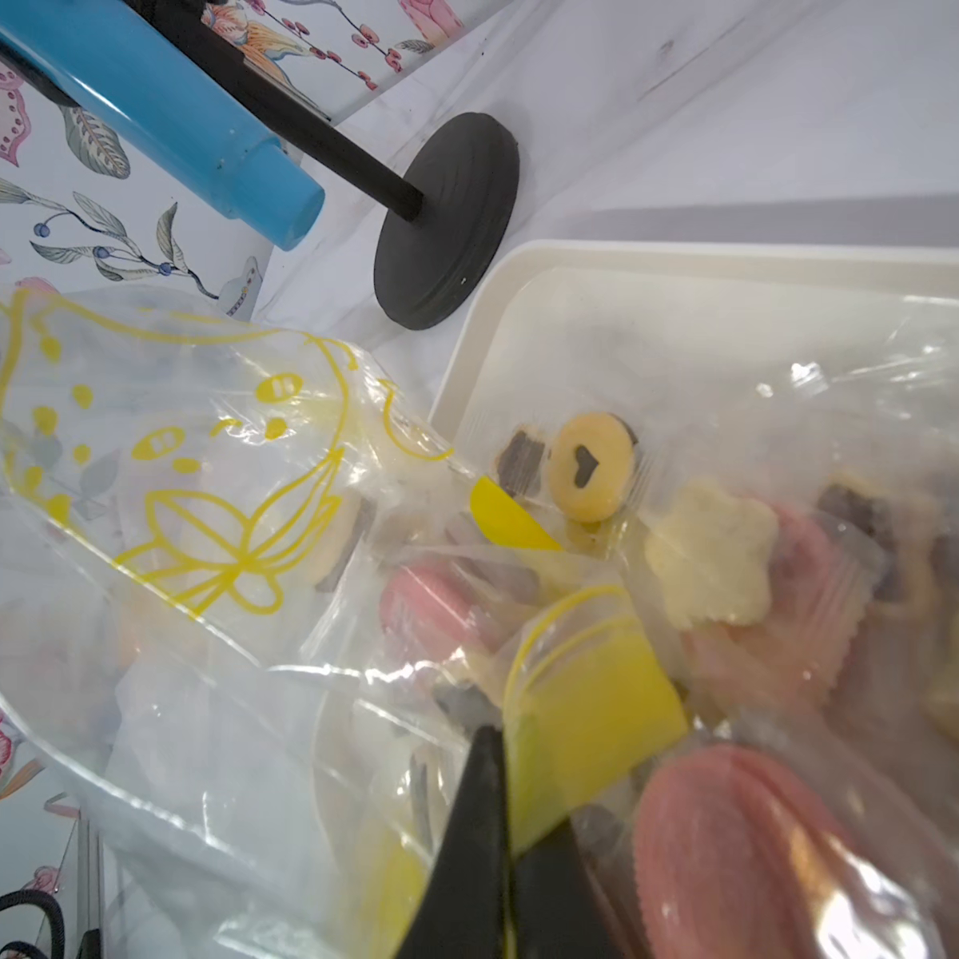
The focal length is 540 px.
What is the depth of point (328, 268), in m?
0.422
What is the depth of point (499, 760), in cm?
8.3
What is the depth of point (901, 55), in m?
0.135
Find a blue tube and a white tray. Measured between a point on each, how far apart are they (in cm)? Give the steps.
Blue tube: pixel (91, 45), depth ≈ 15.3 cm
White tray: pixel (730, 308), depth ≈ 14.4 cm
Difference across the image ≈ 19.2 cm
Depth difference = 15.3 - 14.4 = 0.9 cm
Straight-line distance = √(difference across the image² + depth difference²) = √(19.2² + 0.9²) = 19.2 cm
